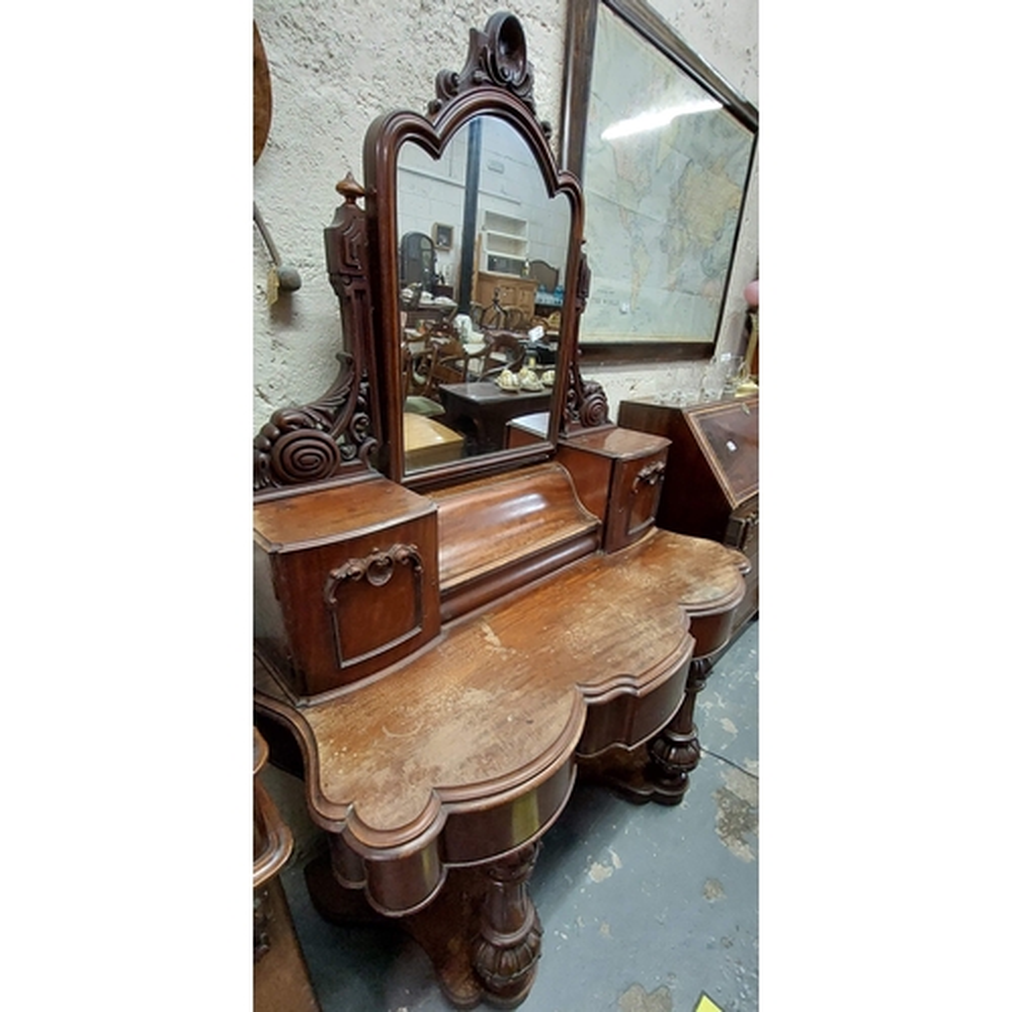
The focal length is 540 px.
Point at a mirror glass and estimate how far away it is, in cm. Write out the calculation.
Position in the image: (478, 294)
Edges: (470, 456), (482, 116)
Size in pixels = √((482 − 470)² + (456 − 116)²) = 340 px
Real size ≈ 70.5 cm
Depth = focal length × real size ÷ size in pixels = 540 × 70.5 ÷ 340 = 112.0 cm
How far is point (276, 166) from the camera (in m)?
0.961
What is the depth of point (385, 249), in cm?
93.7
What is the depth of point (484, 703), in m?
0.883
